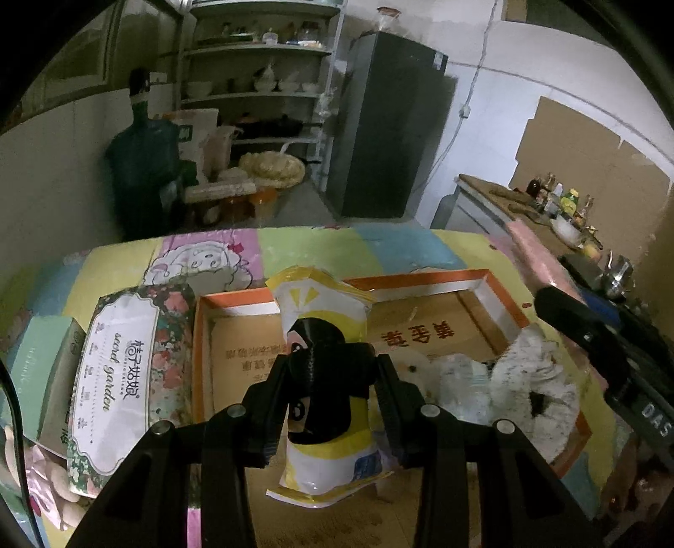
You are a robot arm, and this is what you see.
The depth at point (194, 392) is 0.12 m.
Point (447, 191) appears at a camera distance of 1.73 m.
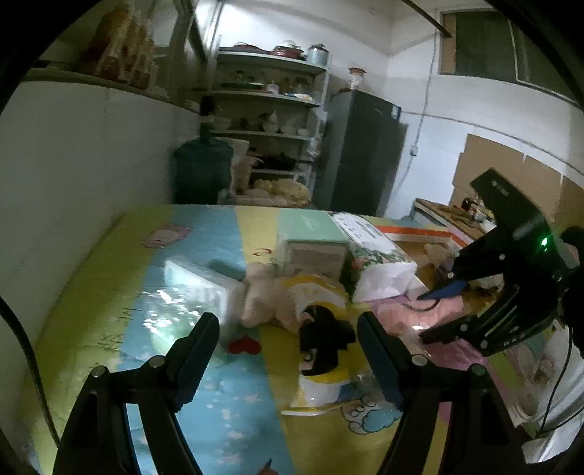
The depth at point (252, 443) is 0.11 m.
Point (419, 202) appears at a camera distance of 1.20 m.
